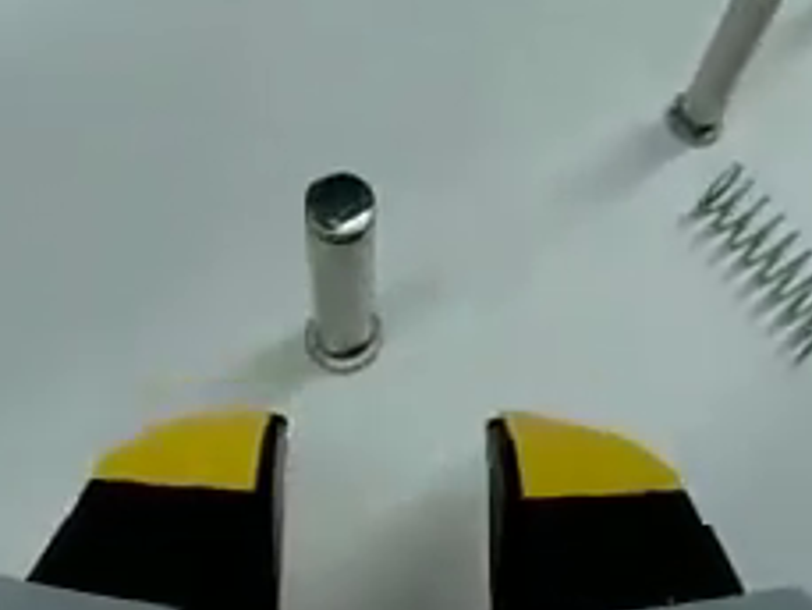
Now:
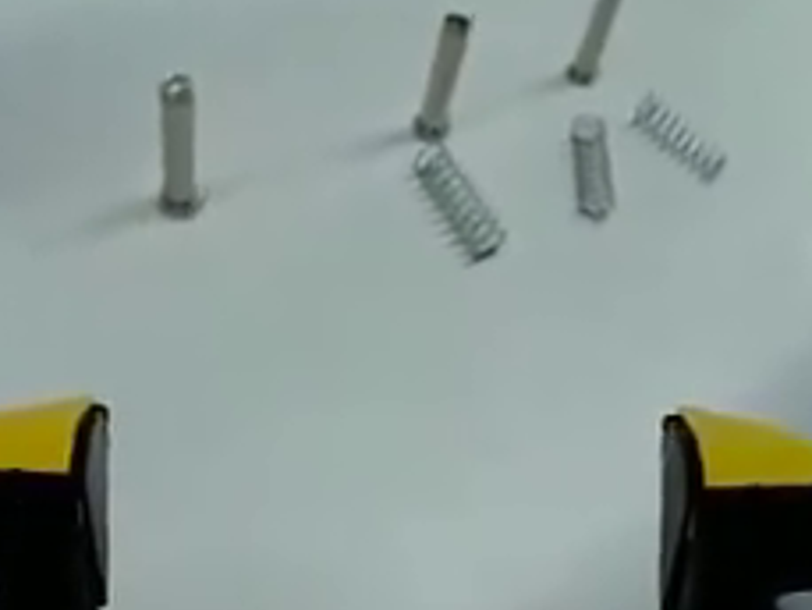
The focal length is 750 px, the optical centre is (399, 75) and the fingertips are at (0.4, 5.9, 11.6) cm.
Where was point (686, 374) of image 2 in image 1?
out of view
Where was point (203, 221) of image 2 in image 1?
[390, 364]
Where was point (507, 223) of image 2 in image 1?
out of view
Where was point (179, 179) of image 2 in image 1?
[340, 319]
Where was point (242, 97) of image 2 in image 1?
[402, 98]
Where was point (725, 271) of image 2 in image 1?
out of view
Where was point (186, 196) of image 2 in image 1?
[354, 340]
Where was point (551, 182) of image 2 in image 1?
out of view
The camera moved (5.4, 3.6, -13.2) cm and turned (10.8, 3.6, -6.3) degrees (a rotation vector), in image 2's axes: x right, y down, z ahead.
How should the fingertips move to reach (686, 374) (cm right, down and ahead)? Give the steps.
Match in image 1: out of view, so can't triangulate
Depth by eye: about 24.8 cm
Right of the camera: about 10.6 cm
Down from the camera: about 11.1 cm
From the fingertips = (right, down, depth) - fingertips = (10.6, 11.1, 24.8) - (0.4, 5.9, 11.6) = (10.2, 5.2, 13.2) cm
Would closing now pinch that exact spot? no
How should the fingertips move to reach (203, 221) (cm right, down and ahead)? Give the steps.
Match in image 1: (390, 364)
Lens distortion: small
Without the rotation = (390, 364) rotated by (-10.8, -3.6, 6.3) degrees = (296, 537)
Disparity in y = 537 - 221 = 316 px
Pixels from centre = 537 - 75 = 462 px
Depth = (focal length * move down - pixels from centre * move ahead) / disparity = (750 * 3.6 - 462 * (-13.2)) / 316 = (2700 - (-6098.4)) / 316 = 8798.4 / 316 = 27.8 cm
Right of the camera: about -7.5 cm
Down from the camera: about 5.6 cm
From the fingertips = (right, down, depth) - fingertips = (-7.5, 5.6, 27.8) - (0.4, 5.9, 11.6) = (-7.9, -0.3, 16.2) cm
Would closing now pinch that exact spot? no
